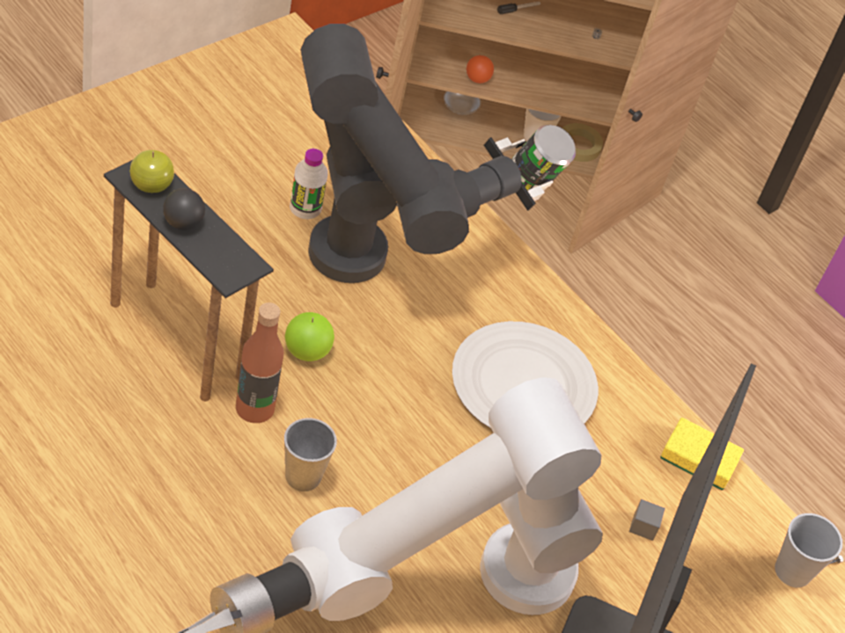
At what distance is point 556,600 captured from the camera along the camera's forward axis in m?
2.322

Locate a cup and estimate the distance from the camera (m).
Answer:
(807, 549), 2.459 m

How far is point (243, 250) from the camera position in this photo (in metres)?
2.321

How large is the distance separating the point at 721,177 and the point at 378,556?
2.252 m

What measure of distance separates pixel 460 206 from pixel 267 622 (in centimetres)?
69.8

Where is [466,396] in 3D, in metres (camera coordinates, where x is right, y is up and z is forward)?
(0.068, -0.125, 2.551)

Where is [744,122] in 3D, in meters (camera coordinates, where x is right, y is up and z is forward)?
(0.846, 0.510, 4.312)

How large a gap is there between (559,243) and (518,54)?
498 mm

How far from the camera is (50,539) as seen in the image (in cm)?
228.6

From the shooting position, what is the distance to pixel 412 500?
2141 millimetres

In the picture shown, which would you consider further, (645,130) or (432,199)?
(645,130)

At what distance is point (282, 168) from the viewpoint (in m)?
2.821

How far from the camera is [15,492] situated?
2.324 meters

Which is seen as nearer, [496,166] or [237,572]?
[237,572]

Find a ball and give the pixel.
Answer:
(184,208)

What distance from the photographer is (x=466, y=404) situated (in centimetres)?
253.9

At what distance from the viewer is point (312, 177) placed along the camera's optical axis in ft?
8.808

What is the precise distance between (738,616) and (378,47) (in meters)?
2.259

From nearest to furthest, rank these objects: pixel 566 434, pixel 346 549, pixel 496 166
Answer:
pixel 566 434, pixel 346 549, pixel 496 166
